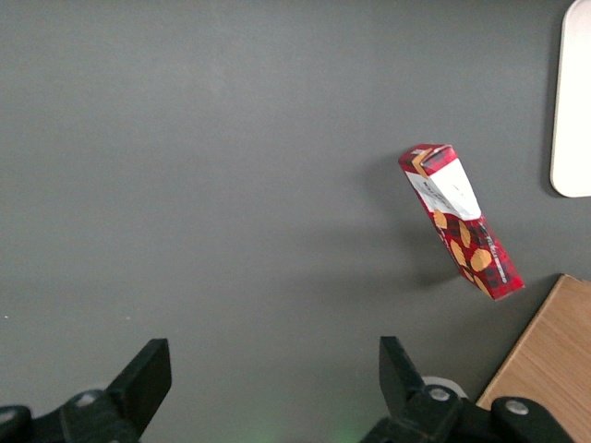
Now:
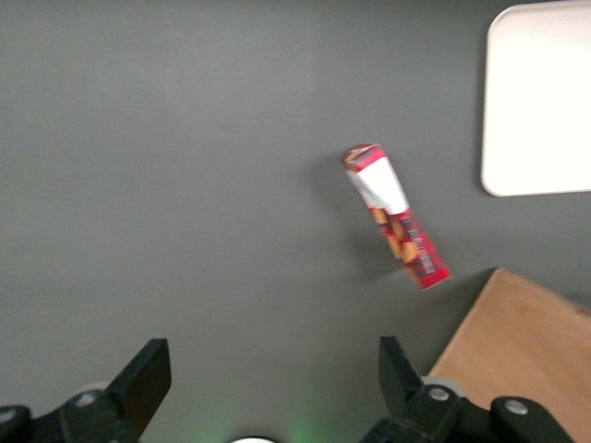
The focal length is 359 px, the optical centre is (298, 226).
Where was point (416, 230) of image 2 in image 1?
[489, 237]
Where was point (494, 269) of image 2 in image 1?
[560, 274]
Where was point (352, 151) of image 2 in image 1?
[416, 152]
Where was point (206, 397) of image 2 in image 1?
[251, 410]
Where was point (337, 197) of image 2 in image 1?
[394, 200]
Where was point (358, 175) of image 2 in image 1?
[429, 179]
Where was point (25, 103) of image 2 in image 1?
[64, 107]
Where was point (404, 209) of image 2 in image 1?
[479, 215]
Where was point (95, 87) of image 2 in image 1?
[137, 87]
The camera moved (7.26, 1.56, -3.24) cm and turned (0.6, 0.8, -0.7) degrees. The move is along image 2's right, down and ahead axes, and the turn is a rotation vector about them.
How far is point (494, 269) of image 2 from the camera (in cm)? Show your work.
Match in image 1: (560, 274)
Lens distortion: small
Without the rotation = (560, 274) rotated by (-0.6, -0.8, 0.7) degrees = (552, 280)
Parallax in x = 552 - 494 = 58 px
Pixels from centre = 552 - 298 = 254 px
Depth = (focal length × move right - pixels from centre × move ahead) / parallax = (359 × 7.26 - 254 × (-3.24)) / 58 = (2606.34 - (-822.96)) / 58 = 3429.3 / 58 = 59.1 cm
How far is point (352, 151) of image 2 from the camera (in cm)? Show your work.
Match in image 1: (416, 152)
Lens distortion: small
Without the rotation = (416, 152) rotated by (-0.6, -0.8, 0.7) degrees = (411, 158)
Parallax in x = 411 - 352 = 59 px
Pixels from centre = 411 - 298 = 113 px
Depth = (focal length × move right - pixels from centre × move ahead) / parallax = (359 × 7.26 - 113 × (-3.24)) / 59 = (2606.34 - (-366.12)) / 59 = 2972.46 / 59 = 50.4 cm
